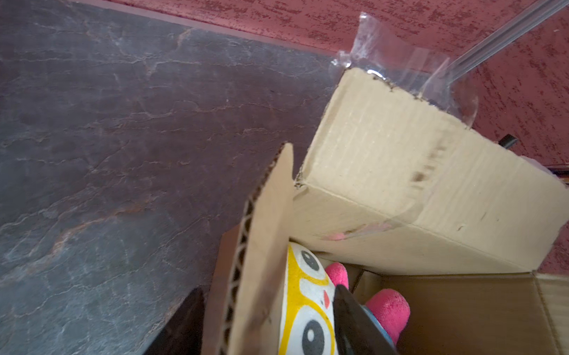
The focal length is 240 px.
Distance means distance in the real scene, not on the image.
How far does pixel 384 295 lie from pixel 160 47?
0.393m

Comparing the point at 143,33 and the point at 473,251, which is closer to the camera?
the point at 473,251

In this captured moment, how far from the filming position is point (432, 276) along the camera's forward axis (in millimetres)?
277

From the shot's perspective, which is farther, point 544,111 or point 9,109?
point 544,111

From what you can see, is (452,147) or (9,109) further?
(9,109)

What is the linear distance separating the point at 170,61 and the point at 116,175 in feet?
0.525

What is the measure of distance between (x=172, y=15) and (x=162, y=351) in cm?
42.1

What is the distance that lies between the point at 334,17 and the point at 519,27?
470mm

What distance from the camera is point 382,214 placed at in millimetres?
152

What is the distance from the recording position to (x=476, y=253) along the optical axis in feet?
0.629

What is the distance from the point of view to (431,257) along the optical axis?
0.711ft

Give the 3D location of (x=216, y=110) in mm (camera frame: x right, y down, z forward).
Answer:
(-92, -84, 308)

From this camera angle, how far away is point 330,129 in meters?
0.125

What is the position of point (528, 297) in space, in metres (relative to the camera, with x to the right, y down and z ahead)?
(0.196, 0.090, 0.211)

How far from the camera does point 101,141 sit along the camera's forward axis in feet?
0.762

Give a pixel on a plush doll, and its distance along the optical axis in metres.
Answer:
[306,305], 0.177 metres

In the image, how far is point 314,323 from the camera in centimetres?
17.4

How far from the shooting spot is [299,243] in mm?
234
